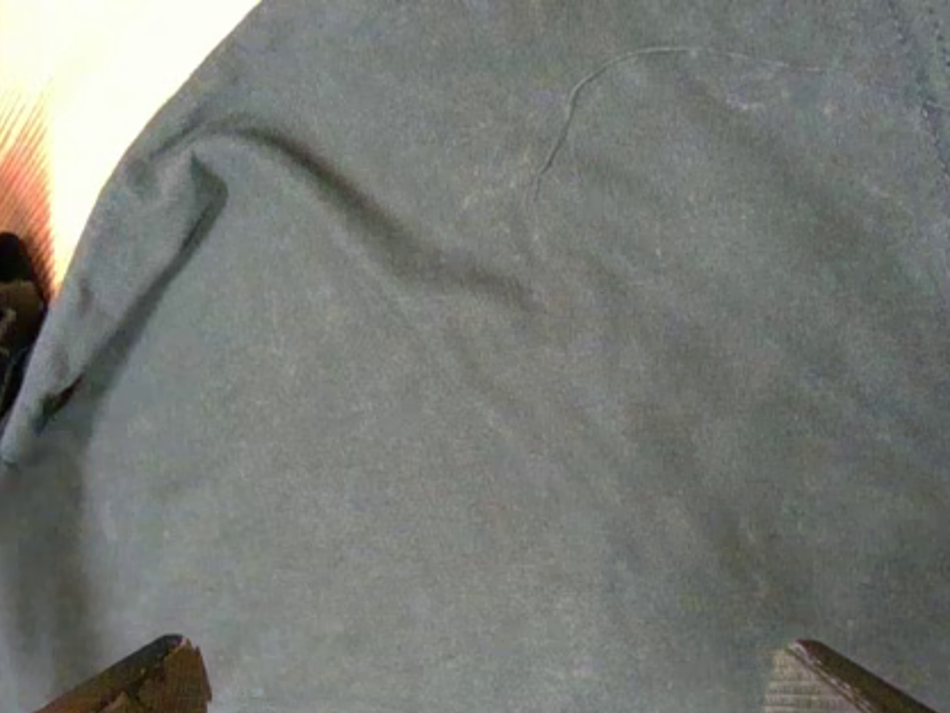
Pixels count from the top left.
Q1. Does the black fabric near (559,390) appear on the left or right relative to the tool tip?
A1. Right.

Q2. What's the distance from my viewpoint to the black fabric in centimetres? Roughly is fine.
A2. 20 cm.

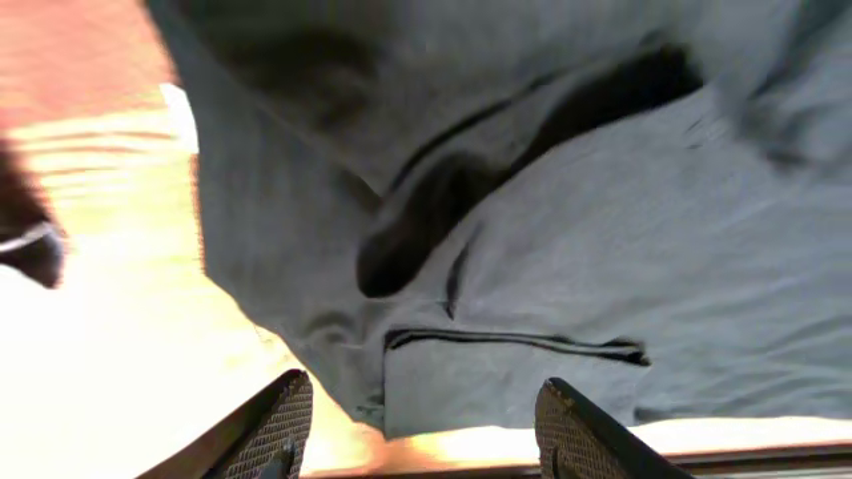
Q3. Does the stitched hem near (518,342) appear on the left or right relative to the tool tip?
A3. Right.

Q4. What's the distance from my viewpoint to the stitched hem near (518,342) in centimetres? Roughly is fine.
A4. 26 cm.

